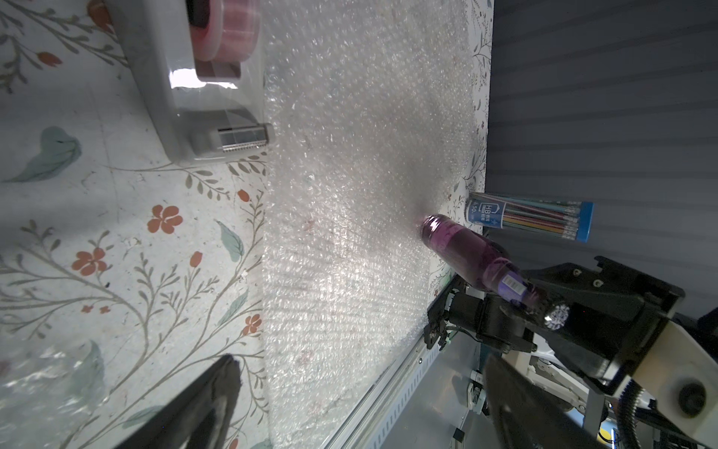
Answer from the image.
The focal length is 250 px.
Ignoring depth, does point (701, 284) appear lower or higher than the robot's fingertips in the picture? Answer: Higher.
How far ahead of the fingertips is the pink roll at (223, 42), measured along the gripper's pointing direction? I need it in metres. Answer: 0.076 m.
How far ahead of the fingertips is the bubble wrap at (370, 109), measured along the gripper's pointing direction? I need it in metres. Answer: 0.228 m.
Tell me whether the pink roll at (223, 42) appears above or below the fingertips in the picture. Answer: Above.
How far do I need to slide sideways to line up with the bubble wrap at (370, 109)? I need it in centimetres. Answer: 1.2 cm right.
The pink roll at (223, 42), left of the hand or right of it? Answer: Left.
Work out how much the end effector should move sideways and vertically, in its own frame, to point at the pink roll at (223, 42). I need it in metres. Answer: 0.062 m left and 0.106 m up.
